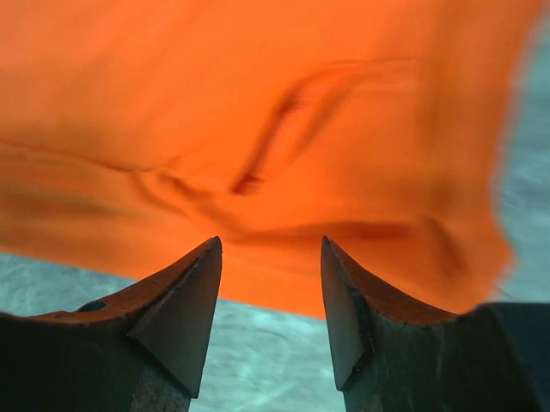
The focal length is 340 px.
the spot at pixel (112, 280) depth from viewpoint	27.6 centimeters.
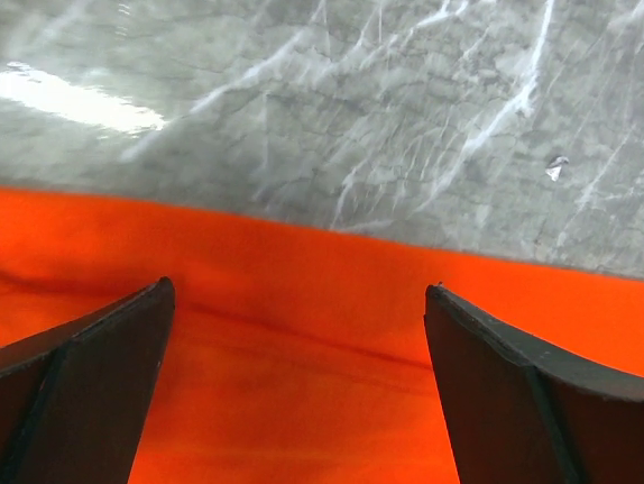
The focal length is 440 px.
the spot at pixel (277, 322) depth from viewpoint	18.2 centimeters.
